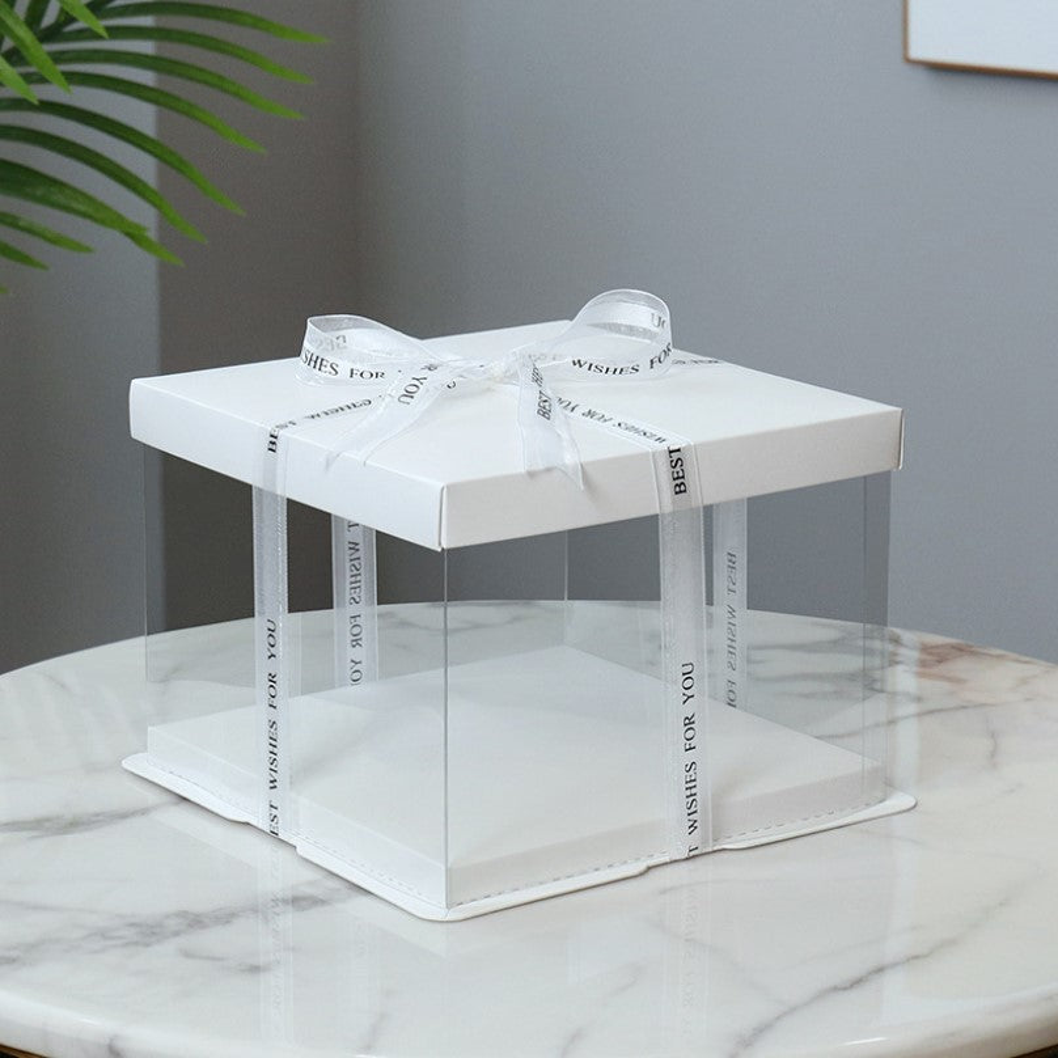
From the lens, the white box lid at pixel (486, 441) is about 1.34 meters away.
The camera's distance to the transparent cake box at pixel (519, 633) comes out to 1.51 meters.
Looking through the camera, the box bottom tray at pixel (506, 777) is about 1.36 meters away.
